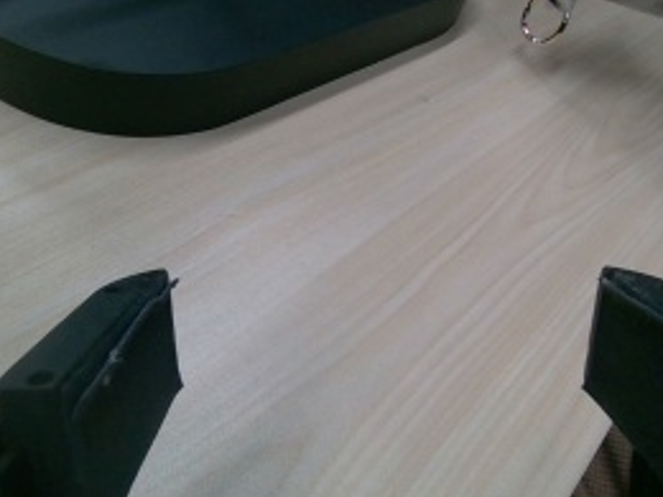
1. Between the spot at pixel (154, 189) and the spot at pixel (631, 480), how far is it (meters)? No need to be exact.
About 0.24 meters
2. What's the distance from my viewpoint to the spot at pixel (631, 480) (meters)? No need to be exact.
About 0.25 meters
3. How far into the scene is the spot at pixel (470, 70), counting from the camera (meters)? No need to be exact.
About 0.31 meters
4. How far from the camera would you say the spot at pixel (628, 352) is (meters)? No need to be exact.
About 0.09 meters
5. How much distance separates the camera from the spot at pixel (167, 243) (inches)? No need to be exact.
About 7 inches
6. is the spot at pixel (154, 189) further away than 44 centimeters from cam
No
